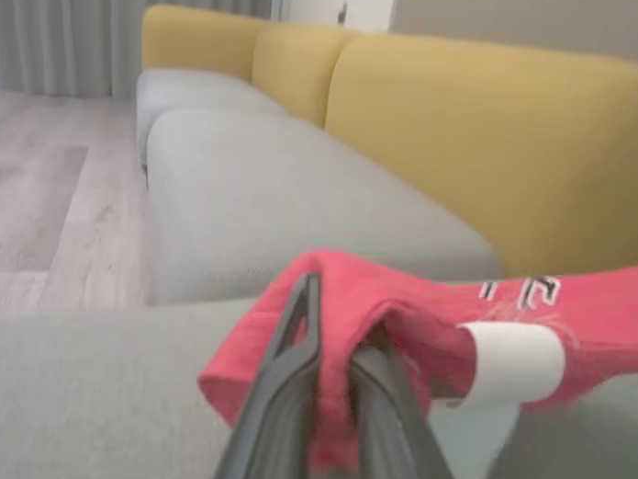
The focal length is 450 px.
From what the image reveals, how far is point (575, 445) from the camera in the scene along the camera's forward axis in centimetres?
33.2

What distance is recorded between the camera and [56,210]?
1.487m

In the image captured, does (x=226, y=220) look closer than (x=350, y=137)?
Yes

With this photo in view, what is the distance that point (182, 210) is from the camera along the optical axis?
77.1cm

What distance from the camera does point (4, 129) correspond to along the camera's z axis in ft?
7.404

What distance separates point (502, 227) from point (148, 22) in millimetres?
2414

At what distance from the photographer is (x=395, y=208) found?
856mm

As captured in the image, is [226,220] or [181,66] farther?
[181,66]

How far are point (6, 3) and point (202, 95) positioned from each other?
2.161 metres

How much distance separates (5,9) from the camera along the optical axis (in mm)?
2923

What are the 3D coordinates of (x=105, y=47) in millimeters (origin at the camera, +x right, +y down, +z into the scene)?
(-1512, -1359, 3220)

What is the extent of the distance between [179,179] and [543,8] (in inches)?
40.41

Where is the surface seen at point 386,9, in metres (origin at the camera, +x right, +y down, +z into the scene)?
(0.285, -0.971, 1.912)

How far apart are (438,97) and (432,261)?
0.509 metres

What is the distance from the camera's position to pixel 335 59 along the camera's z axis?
1.678m

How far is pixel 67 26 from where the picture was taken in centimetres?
306.1

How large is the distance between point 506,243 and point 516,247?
0.024 metres

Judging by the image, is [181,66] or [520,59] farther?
[181,66]

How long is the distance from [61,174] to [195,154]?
41.78 inches

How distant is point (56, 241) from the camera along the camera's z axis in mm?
1306

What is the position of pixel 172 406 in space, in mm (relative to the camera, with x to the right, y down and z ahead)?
(-104, 119, 318)

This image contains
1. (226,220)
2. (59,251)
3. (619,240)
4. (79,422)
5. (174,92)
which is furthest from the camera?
(174,92)

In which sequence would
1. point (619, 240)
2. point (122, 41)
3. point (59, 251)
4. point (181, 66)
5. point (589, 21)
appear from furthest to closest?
point (122, 41) > point (181, 66) > point (59, 251) > point (589, 21) > point (619, 240)
